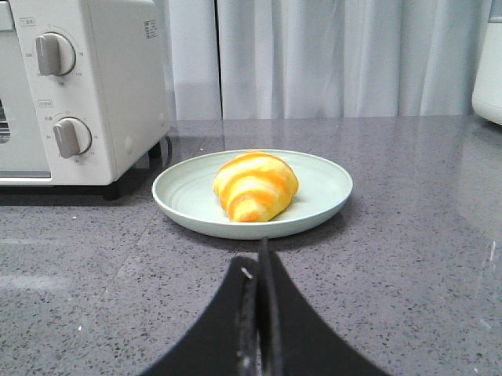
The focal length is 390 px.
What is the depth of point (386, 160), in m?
0.51
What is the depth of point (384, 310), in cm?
24.6
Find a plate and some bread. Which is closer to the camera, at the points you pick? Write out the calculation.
Plate: at (182, 189), depth: about 41.9 cm
Bread: at (255, 186), depth: about 34.3 cm
Comparison: 34.3 < 41.9
Answer: bread
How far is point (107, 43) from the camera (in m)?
0.37
